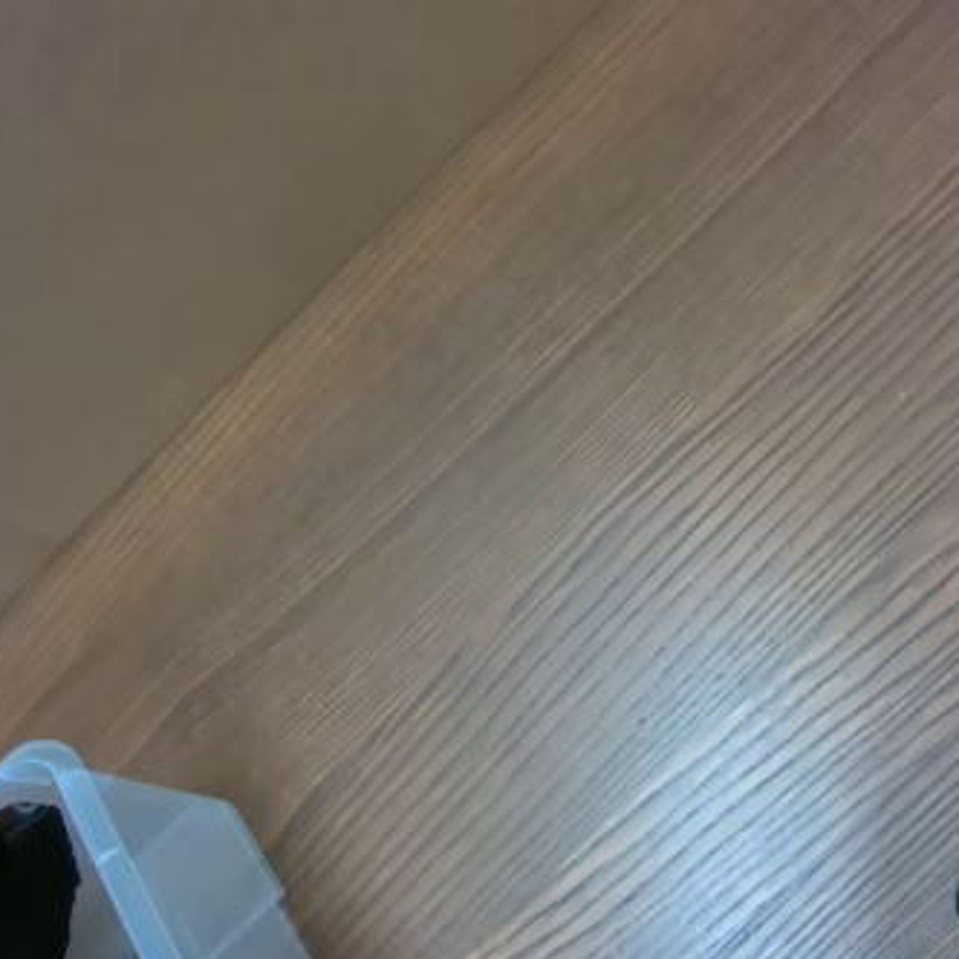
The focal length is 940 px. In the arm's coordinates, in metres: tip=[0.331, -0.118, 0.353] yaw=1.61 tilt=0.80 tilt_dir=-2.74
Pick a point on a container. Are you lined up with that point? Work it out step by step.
Container: pixel (180, 934)
Going straight down, the gripper lands at: (788, 828)
Gap right in the image: about -0.236 m
Gap up in the image: about -0.043 m
Image right, in the arm's axes = (cos(yaw), sin(yaw)) = (cos(1.61), sin(1.61)) = (-0.039, 0.999)
Image up, in the arm's axes = (-sin(yaw), cos(yaw)) = (-0.999, -0.039)
Move = gap right * image right + gap up * image up = -0.236 * (-0.039, 0.999) + (-0.043) * (-0.999, -0.039) = (0.052, -0.234) m
New position = tip + move = (0.331, -0.118) + (0.052, -0.234) = (0.383, -0.352) m
Length of the move = sqrt(0.052^2 + (-0.234)^2) = 0.240 m
Lined up (within 0.02 m)? 0.240 >= 0.02, so no
